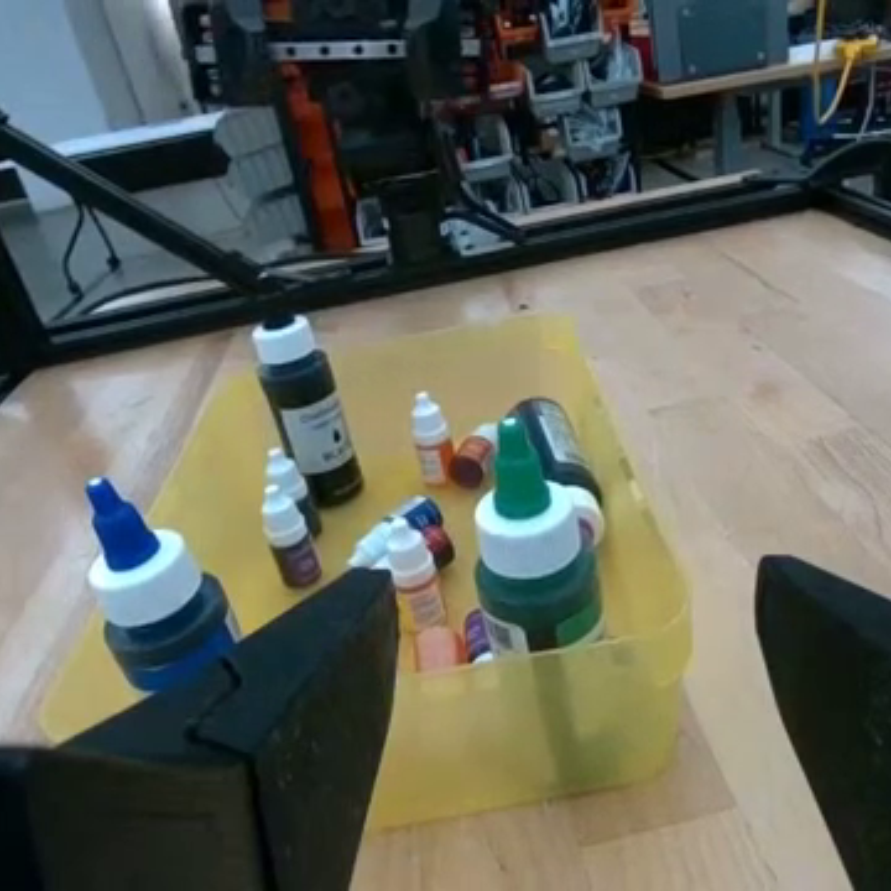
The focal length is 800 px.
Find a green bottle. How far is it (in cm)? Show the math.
Location: (540, 602)
Opposite edges: (478, 542), (578, 526)
Size in pixels = √((578 − 478)² + (542 − 526)²) = 101 px
True size ≈ 2.5 cm
Distance from the camera = focal length × true size / size in pixels = 800 × 2.5 / 101 = 19.8 cm
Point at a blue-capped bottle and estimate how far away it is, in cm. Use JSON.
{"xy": [172, 632], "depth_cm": 20.8}
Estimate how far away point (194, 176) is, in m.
3.477
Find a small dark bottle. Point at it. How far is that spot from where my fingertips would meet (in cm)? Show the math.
Where the fingertips would meet: pixel (579, 587), depth ≈ 10.9 cm
Small dark bottle: pixel (293, 362), depth ≈ 36.7 cm
Ahead = object depth − fingertip depth = 36.7 − 10.9 = 25.8 cm
Right of the fingertips ≈ -10.6 cm
Down from the fingertips ≈ -5.9 cm
Distance = √(ahead² + right² + down²) = √(25.8² + (-10.6)² + (-5.9)²) = 28.5 cm
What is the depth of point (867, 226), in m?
0.645
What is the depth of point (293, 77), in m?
0.490
